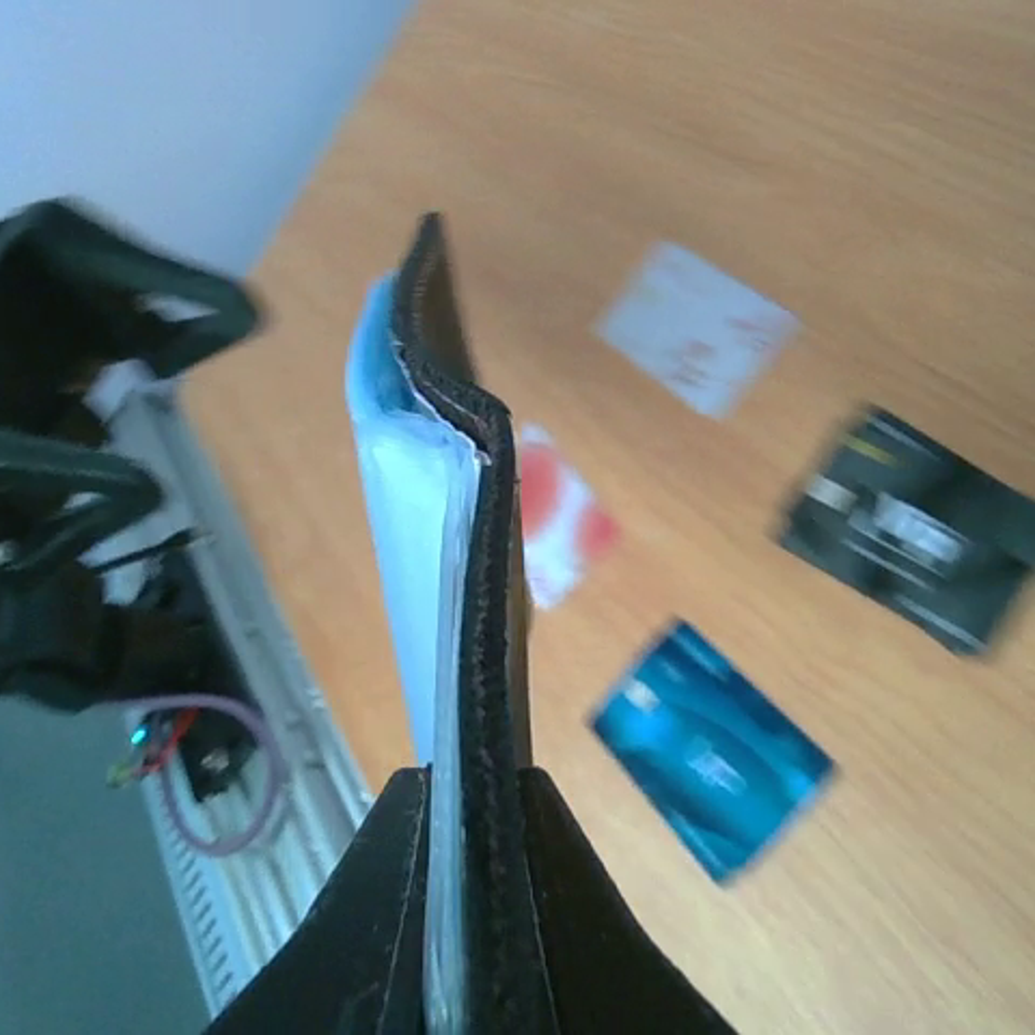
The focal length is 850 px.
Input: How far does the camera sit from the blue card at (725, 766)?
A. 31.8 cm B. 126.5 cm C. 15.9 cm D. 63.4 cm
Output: A
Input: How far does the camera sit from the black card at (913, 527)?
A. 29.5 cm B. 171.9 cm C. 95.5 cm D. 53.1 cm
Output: A
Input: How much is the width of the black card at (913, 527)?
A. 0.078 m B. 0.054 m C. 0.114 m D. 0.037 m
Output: A
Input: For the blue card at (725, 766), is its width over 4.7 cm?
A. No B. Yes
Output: B
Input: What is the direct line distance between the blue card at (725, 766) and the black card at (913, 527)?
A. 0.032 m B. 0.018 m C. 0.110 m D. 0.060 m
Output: C
